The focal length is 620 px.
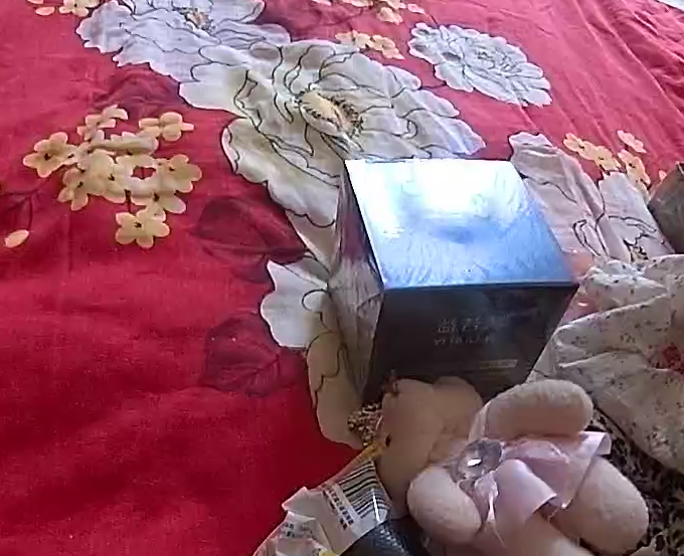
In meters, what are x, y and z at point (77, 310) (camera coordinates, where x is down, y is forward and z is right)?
(0.009, 0.233, -0.106)

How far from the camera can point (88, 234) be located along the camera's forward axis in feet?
0.858

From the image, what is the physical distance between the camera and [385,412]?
0.676 ft

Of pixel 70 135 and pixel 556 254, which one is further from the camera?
pixel 70 135

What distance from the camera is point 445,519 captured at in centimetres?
16.4

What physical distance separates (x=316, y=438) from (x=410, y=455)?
0.046 metres

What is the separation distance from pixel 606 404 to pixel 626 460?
0.024 meters

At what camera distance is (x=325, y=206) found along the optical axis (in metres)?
0.308

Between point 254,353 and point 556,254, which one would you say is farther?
point 254,353

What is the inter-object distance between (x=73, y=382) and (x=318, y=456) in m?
0.097

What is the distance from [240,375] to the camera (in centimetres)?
23.5

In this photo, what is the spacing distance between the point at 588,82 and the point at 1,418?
46.3 cm

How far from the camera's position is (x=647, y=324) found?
0.227 meters

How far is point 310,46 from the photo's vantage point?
394 mm

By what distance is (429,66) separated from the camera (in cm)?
41.4

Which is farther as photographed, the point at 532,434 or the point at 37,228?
the point at 37,228

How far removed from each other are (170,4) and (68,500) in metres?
0.362

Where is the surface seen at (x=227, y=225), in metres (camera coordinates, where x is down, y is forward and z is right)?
(-0.025, 0.285, -0.053)

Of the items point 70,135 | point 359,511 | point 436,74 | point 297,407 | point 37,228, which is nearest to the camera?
point 359,511

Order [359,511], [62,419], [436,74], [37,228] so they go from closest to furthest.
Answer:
[359,511] → [62,419] → [37,228] → [436,74]

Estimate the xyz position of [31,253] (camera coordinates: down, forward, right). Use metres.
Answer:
(-0.017, 0.253, -0.138)

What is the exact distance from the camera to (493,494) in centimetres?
16.4

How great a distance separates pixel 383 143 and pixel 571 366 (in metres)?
0.169
